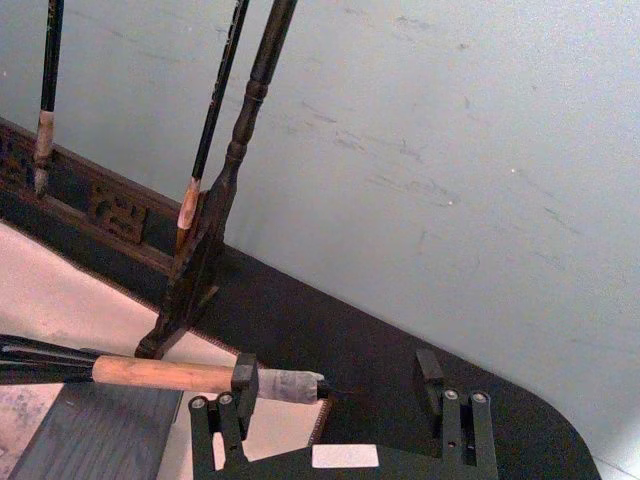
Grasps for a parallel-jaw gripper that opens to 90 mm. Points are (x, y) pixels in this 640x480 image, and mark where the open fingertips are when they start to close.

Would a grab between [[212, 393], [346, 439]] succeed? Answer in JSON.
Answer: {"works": true}

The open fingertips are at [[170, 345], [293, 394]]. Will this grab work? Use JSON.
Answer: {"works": false, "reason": "finger_hits_object"}

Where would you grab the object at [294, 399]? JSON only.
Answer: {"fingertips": [[207, 392], [351, 440]]}

